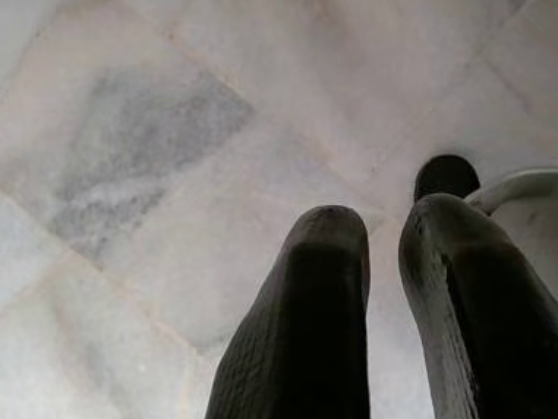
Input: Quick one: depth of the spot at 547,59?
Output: About 0.592 meters
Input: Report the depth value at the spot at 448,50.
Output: About 0.610 meters
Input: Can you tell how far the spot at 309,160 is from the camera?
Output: About 0.642 meters
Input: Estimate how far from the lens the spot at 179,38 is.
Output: About 0.662 meters
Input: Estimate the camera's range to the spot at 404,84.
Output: About 0.620 meters
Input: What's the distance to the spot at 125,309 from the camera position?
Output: About 0.691 meters
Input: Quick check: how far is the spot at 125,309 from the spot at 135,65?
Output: About 0.271 meters
